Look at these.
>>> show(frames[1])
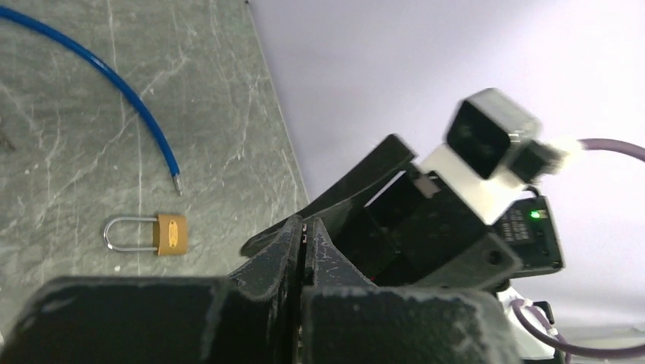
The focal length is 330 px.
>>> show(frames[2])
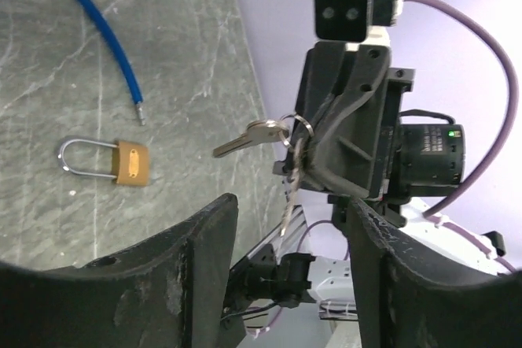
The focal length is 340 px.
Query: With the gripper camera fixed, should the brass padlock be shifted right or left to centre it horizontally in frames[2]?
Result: Right.
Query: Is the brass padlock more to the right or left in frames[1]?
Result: Left.
